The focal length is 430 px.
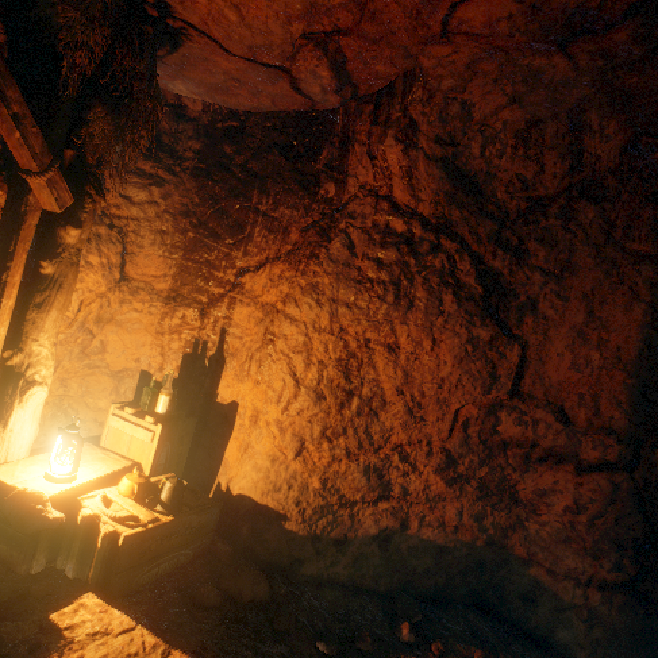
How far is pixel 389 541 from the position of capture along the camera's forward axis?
4.33 metres

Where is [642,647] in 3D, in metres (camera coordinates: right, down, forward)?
(2.83, 2.90, 4.10)

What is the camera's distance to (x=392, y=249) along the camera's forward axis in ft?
13.7

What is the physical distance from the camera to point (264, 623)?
3253 mm

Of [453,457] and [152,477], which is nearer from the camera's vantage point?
[152,477]

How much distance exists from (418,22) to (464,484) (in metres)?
3.92

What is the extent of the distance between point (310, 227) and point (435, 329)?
1.69 meters

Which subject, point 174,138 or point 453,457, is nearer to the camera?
point 453,457

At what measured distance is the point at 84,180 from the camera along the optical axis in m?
3.43

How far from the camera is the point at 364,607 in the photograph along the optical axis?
3.96 metres

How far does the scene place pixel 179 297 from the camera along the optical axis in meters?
5.00

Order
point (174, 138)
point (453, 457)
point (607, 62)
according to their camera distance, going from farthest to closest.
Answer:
point (174, 138) > point (453, 457) > point (607, 62)

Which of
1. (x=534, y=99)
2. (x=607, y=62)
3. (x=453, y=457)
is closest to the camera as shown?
(x=607, y=62)

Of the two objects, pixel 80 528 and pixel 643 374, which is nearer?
pixel 80 528

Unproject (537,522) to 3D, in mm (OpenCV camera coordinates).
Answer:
(2005, 1880, 4331)

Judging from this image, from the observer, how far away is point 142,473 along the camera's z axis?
12.1 feet

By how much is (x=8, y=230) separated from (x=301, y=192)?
2.80 meters

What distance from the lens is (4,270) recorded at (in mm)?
3022

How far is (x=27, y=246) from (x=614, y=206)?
183 inches

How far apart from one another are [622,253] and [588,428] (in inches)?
59.6

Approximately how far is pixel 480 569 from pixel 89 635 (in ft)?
11.5

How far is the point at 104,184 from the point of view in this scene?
14.9ft

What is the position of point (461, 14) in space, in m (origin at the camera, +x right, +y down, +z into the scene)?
(0.81, -1.94, 2.73)
